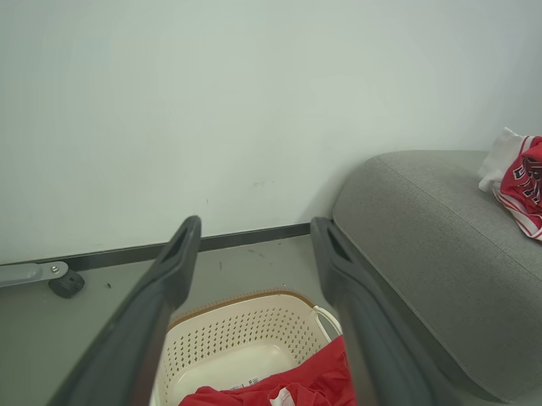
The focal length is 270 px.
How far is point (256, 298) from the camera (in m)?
0.503
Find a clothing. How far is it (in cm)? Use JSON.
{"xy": [332, 391], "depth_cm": 42.8}
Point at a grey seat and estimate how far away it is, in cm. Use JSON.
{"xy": [510, 299], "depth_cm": 44.7}
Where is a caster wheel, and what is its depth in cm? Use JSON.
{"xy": [66, 285], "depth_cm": 55.4}
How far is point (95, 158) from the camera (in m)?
0.495
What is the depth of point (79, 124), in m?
0.449
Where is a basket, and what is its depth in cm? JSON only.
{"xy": [241, 340], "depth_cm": 55.9}
